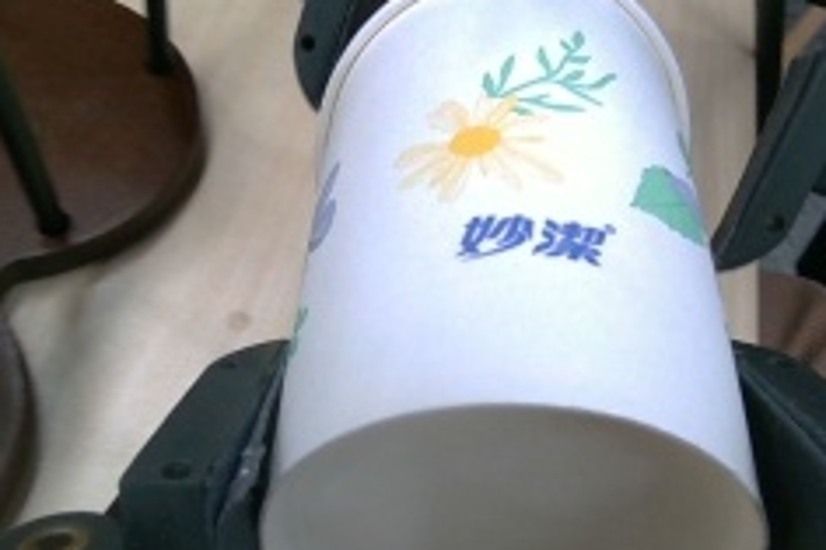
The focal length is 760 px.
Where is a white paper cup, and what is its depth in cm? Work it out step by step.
Position in the image: (516, 530)
Opposite edges: (293, 362), (716, 282)
Apparent size = sqrt((716 - 293)^2 + (362 - 282)^2) = 430 px
Physical size ≈ 4.4 cm
Distance = focal length * physical size / apparent size = 760 * 4.4 / 430 = 7.8 cm
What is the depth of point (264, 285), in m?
0.211
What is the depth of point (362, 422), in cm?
6.5
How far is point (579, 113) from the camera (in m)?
0.082
